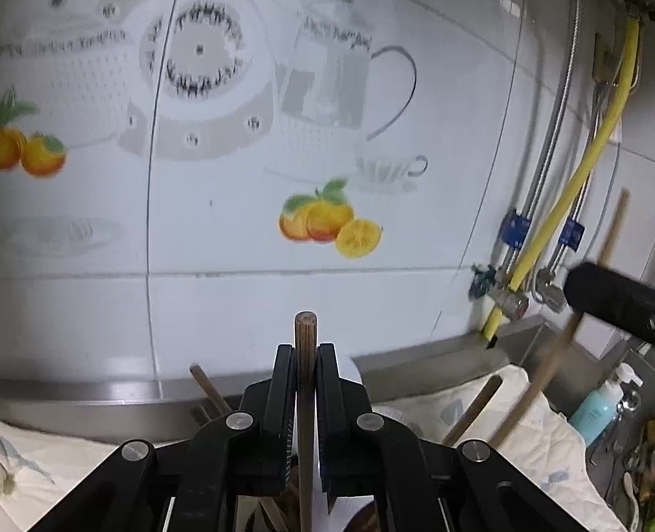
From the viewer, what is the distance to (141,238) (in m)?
0.218

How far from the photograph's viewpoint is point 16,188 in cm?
15.5

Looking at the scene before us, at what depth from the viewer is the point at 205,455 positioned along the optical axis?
0.066 m

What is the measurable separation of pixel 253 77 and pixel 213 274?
0.149 m

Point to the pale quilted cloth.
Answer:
[13,484]

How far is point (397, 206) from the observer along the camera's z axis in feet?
1.000

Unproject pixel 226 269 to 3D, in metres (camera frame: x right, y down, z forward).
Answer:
(-0.078, 0.002, 0.260)

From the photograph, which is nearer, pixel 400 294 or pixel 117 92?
pixel 117 92

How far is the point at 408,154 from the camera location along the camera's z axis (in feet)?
0.930

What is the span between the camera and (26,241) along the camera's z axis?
0.174 m

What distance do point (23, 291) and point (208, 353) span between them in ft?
0.568

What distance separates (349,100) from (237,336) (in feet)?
0.718

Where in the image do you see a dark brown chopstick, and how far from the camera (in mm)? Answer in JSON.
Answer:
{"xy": [305, 435], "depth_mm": 125}

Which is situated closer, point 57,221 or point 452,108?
point 57,221

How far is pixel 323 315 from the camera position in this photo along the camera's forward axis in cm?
32.9

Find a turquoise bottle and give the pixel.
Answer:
(596, 410)

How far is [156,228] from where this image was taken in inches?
8.66

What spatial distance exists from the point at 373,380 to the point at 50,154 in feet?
1.228

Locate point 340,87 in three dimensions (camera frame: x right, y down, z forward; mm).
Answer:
(11, -131, 230)

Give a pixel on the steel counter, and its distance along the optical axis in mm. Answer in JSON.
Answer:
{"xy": [525, 340], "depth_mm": 551}

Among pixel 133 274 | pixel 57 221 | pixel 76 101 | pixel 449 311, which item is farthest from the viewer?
pixel 449 311

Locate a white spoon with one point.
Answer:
[352,372]

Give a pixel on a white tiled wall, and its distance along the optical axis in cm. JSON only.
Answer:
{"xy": [207, 143], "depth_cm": 20.9}
